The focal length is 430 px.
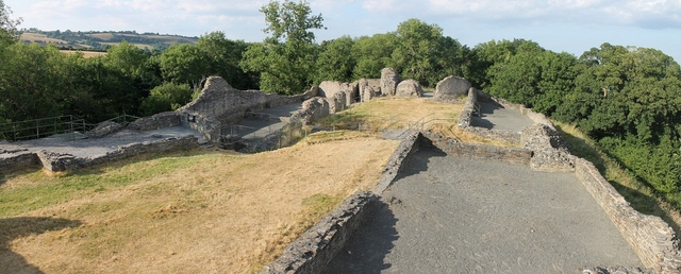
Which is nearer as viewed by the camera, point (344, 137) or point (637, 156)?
point (344, 137)

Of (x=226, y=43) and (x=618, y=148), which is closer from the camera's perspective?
(x=618, y=148)

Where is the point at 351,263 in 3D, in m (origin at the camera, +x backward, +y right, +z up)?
(-8.55, 0.22, -2.55)

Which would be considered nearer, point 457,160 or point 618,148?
point 457,160

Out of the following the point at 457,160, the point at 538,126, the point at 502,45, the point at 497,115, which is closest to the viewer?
the point at 457,160

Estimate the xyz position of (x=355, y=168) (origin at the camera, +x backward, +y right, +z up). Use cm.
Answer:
(-1473, 53, -108)

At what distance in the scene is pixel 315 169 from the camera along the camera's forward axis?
15.1 m

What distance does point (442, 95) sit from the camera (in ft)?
119

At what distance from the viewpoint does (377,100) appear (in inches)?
1421

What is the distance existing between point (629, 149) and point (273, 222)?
33.5 meters

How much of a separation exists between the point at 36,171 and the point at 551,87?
3845 centimetres

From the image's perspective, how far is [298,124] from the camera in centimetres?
2478

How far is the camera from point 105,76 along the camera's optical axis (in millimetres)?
33188

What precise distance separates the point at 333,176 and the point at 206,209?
4305 millimetres

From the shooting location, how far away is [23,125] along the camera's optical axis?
23.2 metres

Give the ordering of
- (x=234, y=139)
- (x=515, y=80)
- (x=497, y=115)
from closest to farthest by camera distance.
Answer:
1. (x=234, y=139)
2. (x=497, y=115)
3. (x=515, y=80)

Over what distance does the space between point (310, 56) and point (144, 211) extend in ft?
145

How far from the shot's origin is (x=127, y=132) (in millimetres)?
20906

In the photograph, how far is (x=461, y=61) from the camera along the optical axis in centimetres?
5469

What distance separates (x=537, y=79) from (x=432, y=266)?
3647 centimetres

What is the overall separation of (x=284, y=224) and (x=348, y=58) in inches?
1991

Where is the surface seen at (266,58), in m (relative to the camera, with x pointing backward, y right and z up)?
(-43.47, -7.53, 7.96)

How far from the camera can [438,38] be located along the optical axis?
56.8 m
